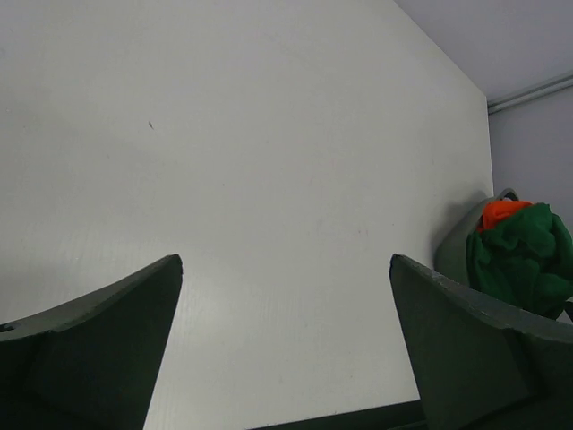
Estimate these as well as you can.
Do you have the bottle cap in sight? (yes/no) no
how far away is the spot at pixel column 294, row 207 from the camera in this shot ~16.5 inches
Point to the dark round basket, then give the depth in inches. column 455, row 244, 23.5 inches
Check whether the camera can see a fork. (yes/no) no
